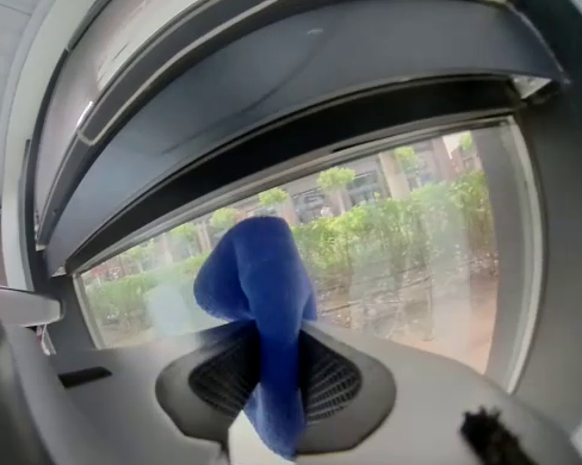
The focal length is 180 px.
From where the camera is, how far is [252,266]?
98 mm

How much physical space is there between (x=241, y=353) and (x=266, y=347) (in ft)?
0.05

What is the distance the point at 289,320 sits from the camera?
86 millimetres

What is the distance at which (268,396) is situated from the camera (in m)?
0.08

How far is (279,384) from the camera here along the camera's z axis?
81mm

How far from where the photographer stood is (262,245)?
3.97 inches

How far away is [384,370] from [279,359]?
5.2cm

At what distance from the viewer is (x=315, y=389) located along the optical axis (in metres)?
0.08

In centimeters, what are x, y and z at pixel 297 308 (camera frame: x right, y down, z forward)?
(0.4, 4.0, 9.1)

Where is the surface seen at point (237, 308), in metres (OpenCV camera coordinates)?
(-0.033, 0.048, 0.106)

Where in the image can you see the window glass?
(410, 241)

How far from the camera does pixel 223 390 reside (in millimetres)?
64

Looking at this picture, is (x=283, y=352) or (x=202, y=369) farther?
(x=283, y=352)

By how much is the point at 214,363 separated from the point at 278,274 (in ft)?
0.17

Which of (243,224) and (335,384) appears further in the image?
(243,224)

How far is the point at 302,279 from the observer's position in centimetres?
9.8

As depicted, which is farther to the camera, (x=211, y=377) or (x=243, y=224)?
(x=243, y=224)

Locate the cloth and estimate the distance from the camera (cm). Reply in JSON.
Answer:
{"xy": [257, 290], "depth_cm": 9.4}
